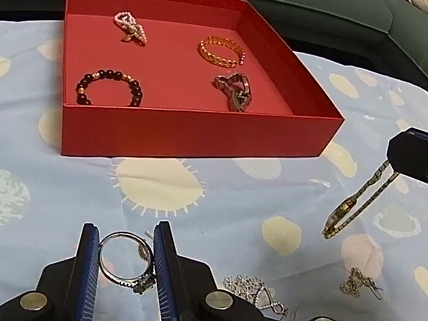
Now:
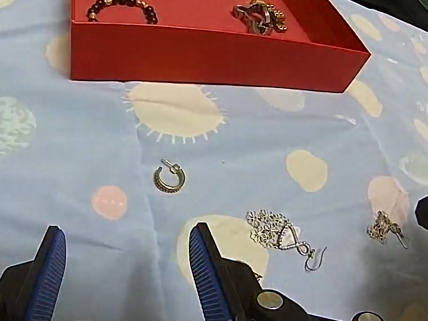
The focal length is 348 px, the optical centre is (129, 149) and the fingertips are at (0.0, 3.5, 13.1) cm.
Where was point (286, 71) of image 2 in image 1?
[264, 142]
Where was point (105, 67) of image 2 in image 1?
[93, 144]
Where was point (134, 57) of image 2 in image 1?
[121, 135]
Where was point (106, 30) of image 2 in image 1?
[95, 112]
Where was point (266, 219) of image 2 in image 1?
[242, 283]
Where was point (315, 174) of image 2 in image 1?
[289, 238]
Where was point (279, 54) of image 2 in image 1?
[257, 127]
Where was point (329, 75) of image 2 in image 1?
[305, 142]
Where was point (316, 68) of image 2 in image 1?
[292, 137]
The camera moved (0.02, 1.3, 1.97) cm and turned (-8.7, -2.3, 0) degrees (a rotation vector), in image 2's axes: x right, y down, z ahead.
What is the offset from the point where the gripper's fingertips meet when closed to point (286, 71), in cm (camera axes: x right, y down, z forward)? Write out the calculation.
In image 1: (264, 142)
Lens distortion: too large to triangulate
Depth by eye ≈ 24.1 cm
Right of the camera ≈ 12.0 cm
Down from the camera ≈ -5.9 cm
Offset = (right, down, depth) - fingertips = (12.0, -5.9, 24.1) - (0.0, 3.5, 13.1) = (12.0, -9.4, 11.0) cm
Is that point where the fingertips would close? no
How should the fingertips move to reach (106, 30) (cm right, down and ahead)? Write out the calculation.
In image 1: (95, 112)
Lens distortion: too large to triangulate
Depth by eye ≈ 19.8 cm
Right of the camera ≈ -1.3 cm
Down from the camera ≈ -7.1 cm
Offset = (right, down, depth) - fingertips = (-1.3, -7.1, 19.8) - (0.0, 3.5, 13.1) = (-1.3, -10.6, 6.7) cm
Is that point where the fingertips would close? no
